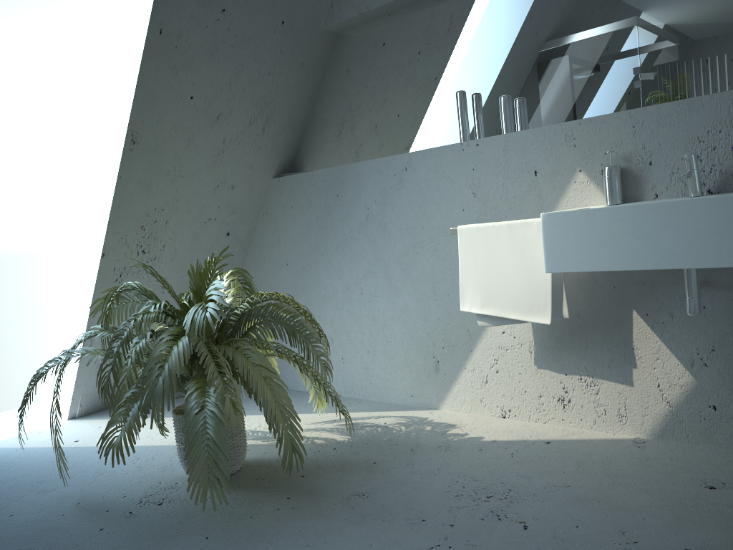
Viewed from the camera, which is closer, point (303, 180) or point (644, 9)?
point (644, 9)

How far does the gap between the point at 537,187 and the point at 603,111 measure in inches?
15.0

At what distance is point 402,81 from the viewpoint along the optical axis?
10.0ft

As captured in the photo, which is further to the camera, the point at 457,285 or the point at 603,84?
the point at 457,285

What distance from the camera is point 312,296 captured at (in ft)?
11.5

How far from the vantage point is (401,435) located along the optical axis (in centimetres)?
273

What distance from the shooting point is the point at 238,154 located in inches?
130

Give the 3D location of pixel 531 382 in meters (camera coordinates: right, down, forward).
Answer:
(0.70, 0.45, 2.70)

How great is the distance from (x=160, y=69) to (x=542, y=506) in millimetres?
2260

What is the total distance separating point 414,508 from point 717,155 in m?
1.54

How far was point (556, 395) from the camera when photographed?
8.63 feet

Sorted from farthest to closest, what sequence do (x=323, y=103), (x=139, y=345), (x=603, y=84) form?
1. (x=323, y=103)
2. (x=603, y=84)
3. (x=139, y=345)

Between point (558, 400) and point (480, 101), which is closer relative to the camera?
point (558, 400)

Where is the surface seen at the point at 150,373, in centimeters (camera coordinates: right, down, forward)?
(-71, 32, 209)

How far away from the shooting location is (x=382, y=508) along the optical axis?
207cm

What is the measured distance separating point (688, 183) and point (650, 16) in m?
0.66

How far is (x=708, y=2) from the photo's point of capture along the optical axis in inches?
86.2

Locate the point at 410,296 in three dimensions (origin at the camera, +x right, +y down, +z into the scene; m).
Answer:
(0.21, 0.10, 3.06)

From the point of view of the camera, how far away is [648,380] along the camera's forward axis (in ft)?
7.80

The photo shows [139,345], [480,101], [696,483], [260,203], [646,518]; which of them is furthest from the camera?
[260,203]

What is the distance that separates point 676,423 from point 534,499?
707mm

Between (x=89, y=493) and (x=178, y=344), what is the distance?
2.61ft

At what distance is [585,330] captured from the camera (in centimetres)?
251
